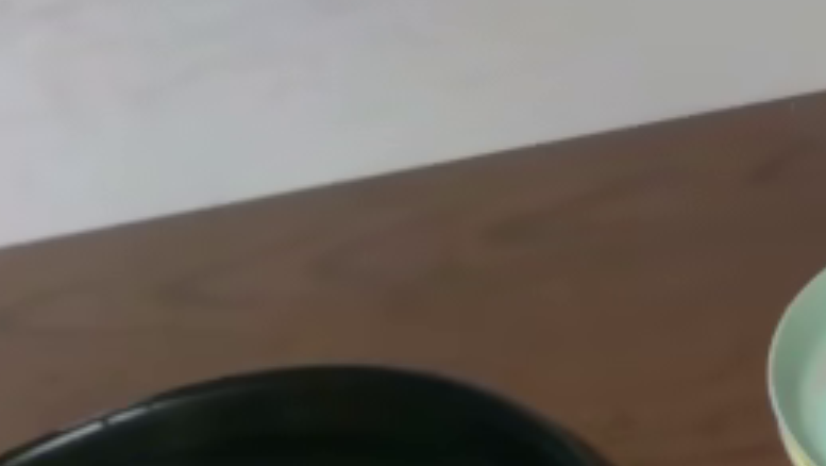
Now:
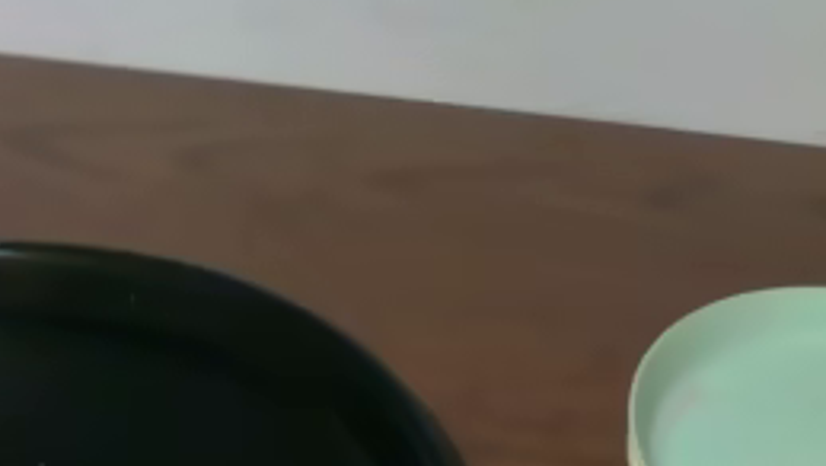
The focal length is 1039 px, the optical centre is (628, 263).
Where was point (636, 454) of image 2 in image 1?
[789, 438]
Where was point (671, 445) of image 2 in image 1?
[823, 418]
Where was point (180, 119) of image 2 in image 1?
[304, 233]
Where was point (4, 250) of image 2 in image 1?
[176, 396]
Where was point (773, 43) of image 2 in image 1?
out of view
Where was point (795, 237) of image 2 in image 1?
out of view
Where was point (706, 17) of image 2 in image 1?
out of view
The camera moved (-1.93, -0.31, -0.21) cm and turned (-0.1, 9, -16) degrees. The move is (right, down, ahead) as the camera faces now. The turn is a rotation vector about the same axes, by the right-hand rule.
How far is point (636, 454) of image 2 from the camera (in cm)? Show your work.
Same point in image 1: (789, 438)
Lens distortion: small
Corrected for the turn = (789, 438) rotated by (0.1, -9, 16) degrees = (573, 449)
Shift in x = 573 - 636 = -63 px
Pixels from centre = 573 - 628 = -55 px
Depth = (focal length * move right - pixels from centre * move ahead) / shift = (1039 * (-1.93) - (-55) * (-0.21)) / (-63) = (-2005.27 - 11.55) / (-63) = -2016.82 / (-63) = 32.0 cm
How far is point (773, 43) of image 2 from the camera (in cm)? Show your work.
Same point in image 1: out of view, so can't triangulate
Depth: about 59.3 cm
